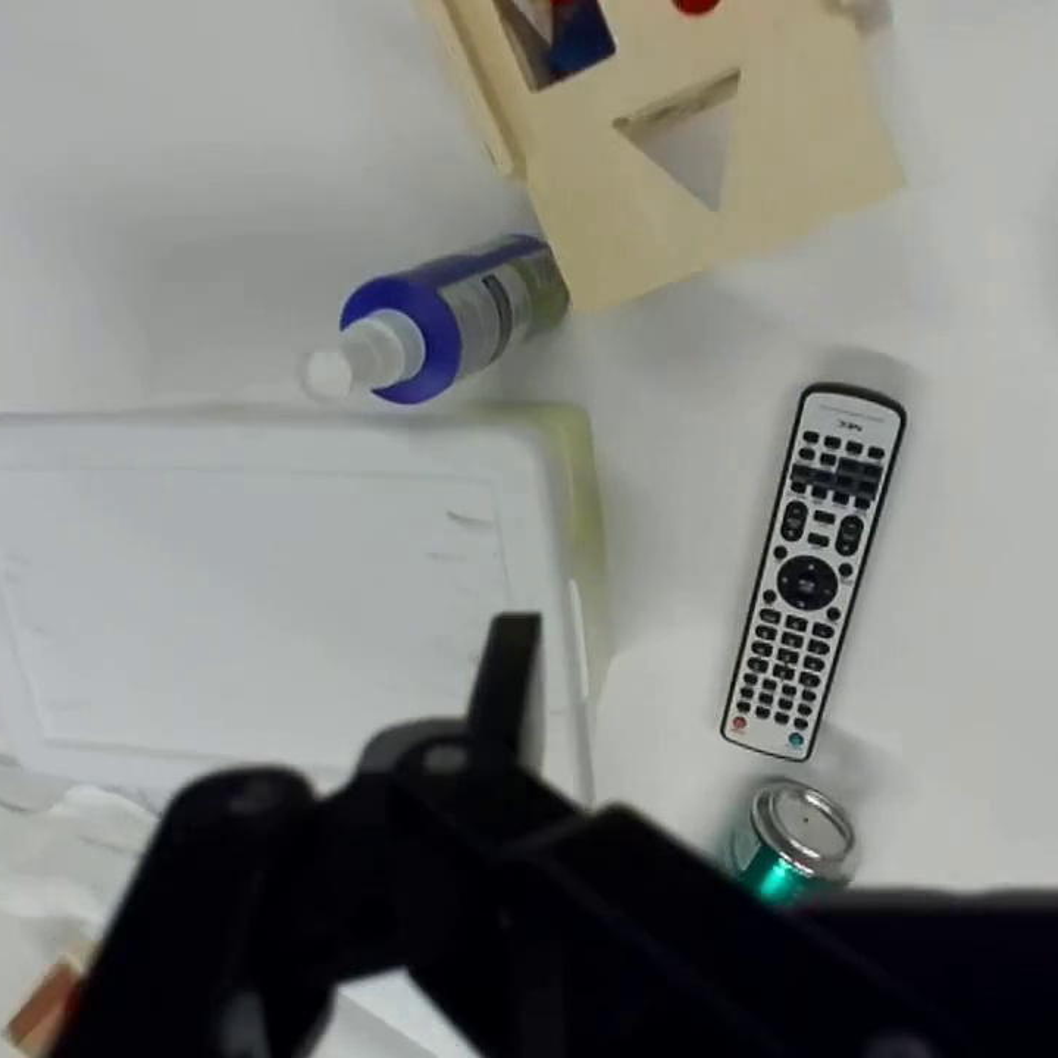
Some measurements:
If you stood where the camera is, facing the same way, which way, left or right, would you turn your head to look straight at the remote?
Options: right | left
right
Want the remote farther from the image centre? Push it from which side, right or left?
Options: right | left
left
